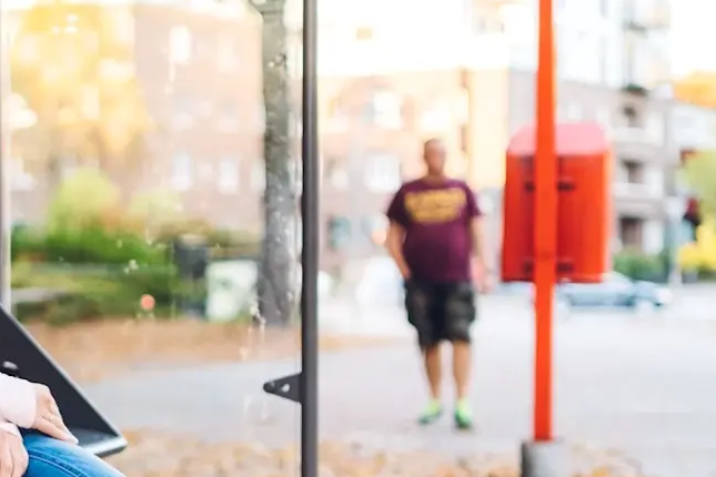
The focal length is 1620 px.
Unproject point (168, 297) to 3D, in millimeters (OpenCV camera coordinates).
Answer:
(-567, 177, 4839)

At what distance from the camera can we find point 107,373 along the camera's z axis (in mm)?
5841

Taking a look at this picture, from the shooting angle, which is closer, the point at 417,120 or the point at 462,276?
the point at 462,276

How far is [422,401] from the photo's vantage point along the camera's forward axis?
14.1 m

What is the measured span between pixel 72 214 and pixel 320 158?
3.56 ft

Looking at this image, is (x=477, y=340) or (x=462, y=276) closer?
(x=462, y=276)

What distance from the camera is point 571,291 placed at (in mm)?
48181

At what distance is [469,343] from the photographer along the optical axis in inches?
452

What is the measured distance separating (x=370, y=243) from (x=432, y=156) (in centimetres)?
3833

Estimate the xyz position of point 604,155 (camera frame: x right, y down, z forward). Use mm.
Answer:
(1236, -414, 8443)

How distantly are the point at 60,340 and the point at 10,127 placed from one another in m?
1.52

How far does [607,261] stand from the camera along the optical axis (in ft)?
28.2

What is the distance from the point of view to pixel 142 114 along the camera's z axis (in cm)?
486

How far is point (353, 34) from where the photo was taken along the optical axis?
585 centimetres

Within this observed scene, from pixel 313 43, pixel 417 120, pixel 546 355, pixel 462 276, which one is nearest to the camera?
pixel 313 43

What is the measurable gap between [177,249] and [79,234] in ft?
1.37

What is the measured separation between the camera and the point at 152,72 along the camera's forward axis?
15.8ft

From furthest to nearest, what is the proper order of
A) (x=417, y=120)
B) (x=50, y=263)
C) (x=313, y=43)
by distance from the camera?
(x=417, y=120) > (x=50, y=263) > (x=313, y=43)

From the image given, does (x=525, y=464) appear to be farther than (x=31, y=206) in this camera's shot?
Yes

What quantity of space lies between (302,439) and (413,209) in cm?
708

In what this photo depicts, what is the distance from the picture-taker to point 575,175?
858 cm

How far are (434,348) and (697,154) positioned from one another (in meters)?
68.3

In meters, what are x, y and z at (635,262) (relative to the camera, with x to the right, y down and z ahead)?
(11.82, 1.06, 71.53)
